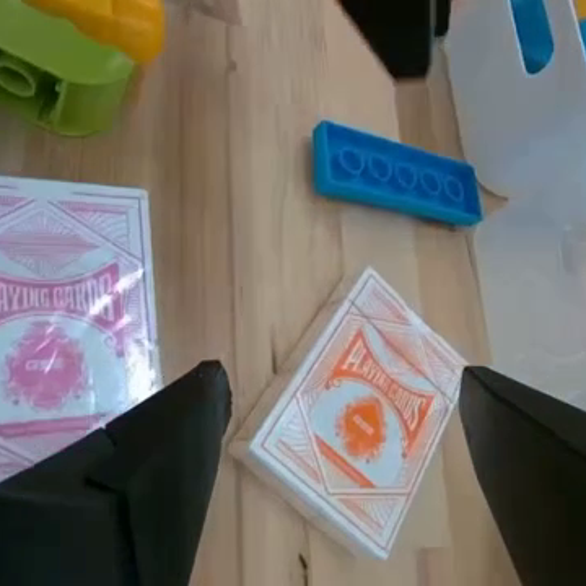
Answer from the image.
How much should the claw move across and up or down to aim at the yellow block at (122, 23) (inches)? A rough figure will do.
left: 3 and up: 3
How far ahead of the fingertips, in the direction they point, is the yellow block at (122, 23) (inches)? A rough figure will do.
4
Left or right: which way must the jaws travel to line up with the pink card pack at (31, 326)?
left
